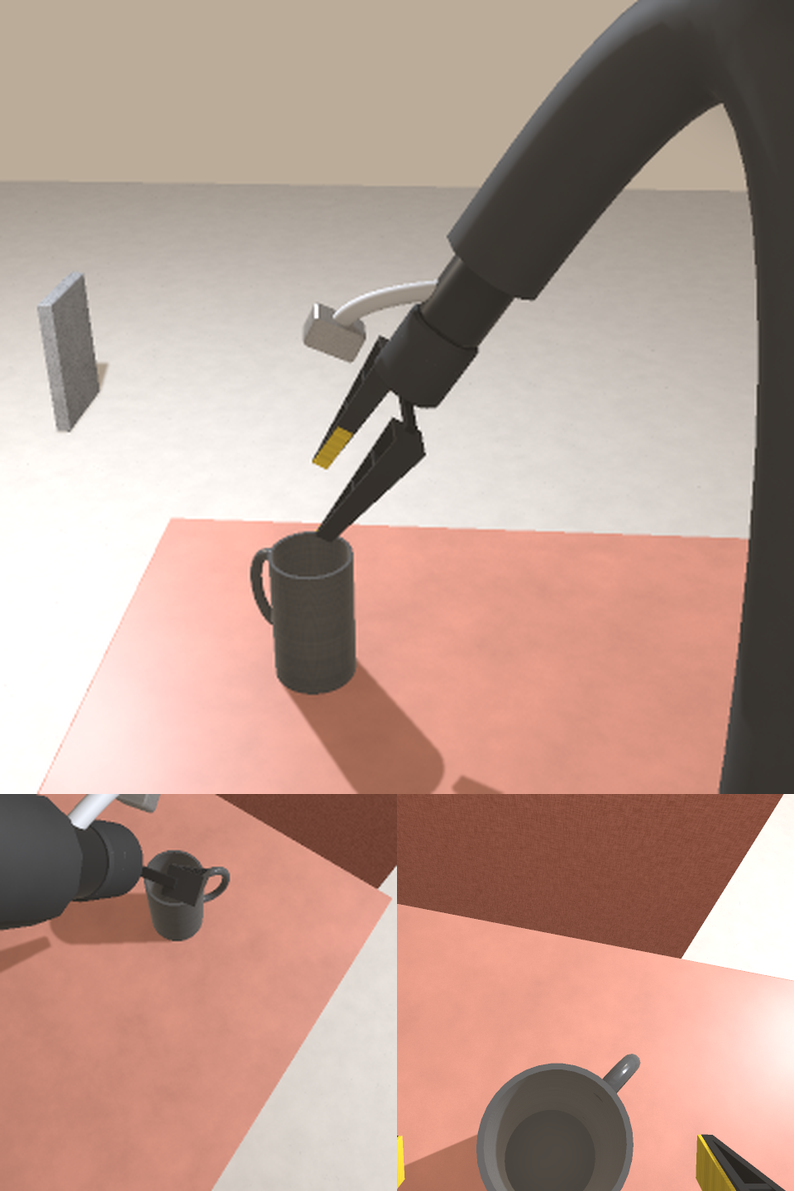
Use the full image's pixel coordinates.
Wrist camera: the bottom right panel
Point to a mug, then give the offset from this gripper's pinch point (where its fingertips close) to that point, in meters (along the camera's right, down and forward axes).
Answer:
(558,1130), offset (-0.013, 0.048, 0.156)

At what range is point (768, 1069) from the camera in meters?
0.32

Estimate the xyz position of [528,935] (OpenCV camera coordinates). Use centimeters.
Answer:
(-6.0, -5.1, 34.7)

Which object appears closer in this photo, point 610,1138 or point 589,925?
point 610,1138

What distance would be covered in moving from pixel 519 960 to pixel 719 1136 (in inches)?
8.34

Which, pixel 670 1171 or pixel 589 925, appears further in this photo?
pixel 589 925

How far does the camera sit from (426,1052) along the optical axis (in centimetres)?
29.0

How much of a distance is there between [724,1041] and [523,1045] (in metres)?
0.17

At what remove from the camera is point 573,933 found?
933 mm

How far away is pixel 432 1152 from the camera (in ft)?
0.85

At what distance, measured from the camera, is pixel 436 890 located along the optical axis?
2.832ft

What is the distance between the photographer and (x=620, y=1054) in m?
0.31

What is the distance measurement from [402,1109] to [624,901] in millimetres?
634

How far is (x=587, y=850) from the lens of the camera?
702 millimetres

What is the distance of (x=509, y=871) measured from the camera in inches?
30.59

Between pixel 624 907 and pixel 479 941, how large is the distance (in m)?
0.53

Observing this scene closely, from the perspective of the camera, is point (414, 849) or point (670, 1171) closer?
point (670, 1171)

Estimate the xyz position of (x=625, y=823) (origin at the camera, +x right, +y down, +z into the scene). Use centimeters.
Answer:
(4.9, -27.8, 64.0)
